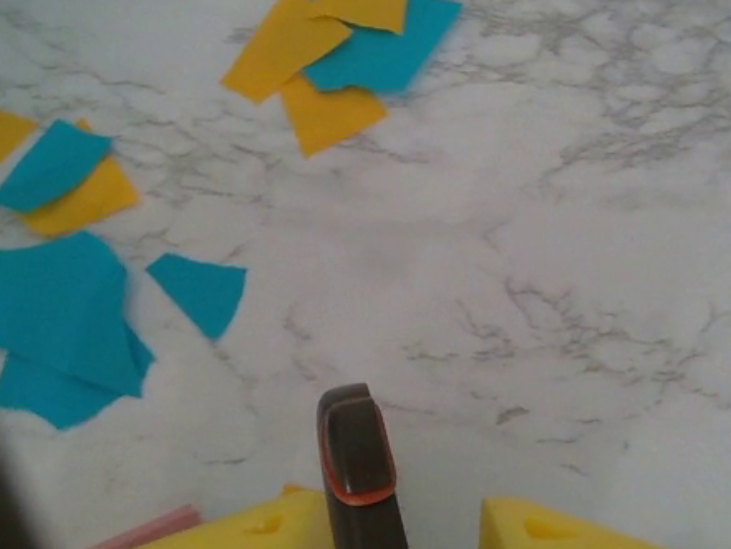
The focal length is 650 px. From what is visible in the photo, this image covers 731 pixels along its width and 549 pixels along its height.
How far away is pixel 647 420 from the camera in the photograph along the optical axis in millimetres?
267

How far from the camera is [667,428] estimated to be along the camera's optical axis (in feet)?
0.869

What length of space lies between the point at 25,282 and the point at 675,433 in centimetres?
30.0

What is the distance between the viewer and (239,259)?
1.032ft

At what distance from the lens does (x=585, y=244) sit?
0.305 metres

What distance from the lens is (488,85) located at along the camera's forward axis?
0.350 metres

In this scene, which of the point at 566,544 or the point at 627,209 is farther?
the point at 627,209

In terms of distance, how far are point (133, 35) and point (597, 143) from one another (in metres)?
0.269

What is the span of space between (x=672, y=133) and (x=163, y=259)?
26.4cm

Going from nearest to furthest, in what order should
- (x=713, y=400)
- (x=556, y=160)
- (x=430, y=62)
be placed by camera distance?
(x=713, y=400)
(x=556, y=160)
(x=430, y=62)

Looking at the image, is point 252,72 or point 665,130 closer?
point 665,130

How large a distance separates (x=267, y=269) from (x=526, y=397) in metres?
0.132

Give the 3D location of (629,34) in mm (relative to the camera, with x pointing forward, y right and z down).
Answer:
(360, 149, -136)

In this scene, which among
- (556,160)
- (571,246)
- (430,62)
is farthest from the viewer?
(430,62)

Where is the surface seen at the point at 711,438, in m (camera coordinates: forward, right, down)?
(0.262, 0.144, 0.068)

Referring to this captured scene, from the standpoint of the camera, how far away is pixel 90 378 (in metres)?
0.291

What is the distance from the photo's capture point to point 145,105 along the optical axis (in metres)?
0.360

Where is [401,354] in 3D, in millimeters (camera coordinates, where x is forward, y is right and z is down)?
(288, 16, 35)

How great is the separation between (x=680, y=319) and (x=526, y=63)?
162 millimetres

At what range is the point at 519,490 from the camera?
0.259 m

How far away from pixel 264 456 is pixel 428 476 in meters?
0.068

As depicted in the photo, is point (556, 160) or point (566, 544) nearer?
point (566, 544)

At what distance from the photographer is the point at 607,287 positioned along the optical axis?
0.965 feet
